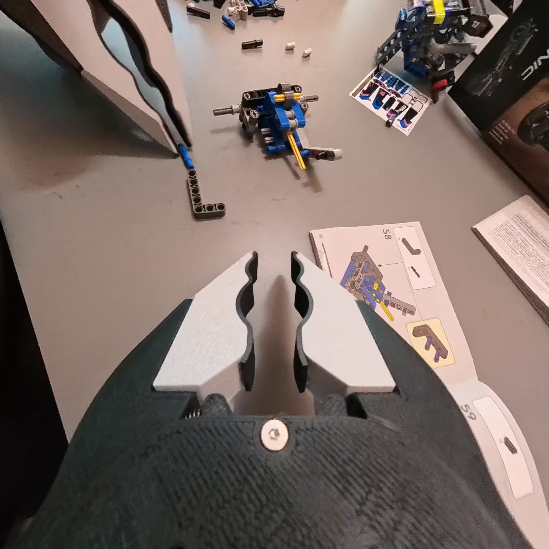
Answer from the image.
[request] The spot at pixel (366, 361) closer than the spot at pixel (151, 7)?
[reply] Yes.
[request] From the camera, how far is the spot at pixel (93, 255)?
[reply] About 15.0 centimeters.
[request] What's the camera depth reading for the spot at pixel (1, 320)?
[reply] About 13.0 centimeters.
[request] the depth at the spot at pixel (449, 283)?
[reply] About 19.9 centimeters.
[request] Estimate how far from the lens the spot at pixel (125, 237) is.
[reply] About 15.8 centimeters.
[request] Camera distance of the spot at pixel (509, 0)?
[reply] About 59.2 centimeters.
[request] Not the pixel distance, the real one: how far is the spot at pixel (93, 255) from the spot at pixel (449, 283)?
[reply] About 27.5 centimeters.
